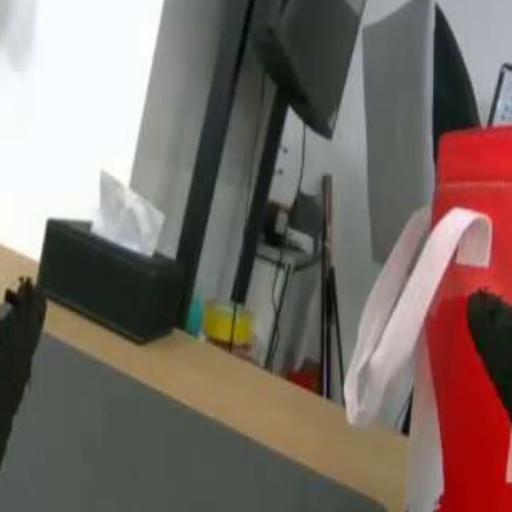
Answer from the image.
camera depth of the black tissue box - 783 mm
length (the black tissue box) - 236 mm
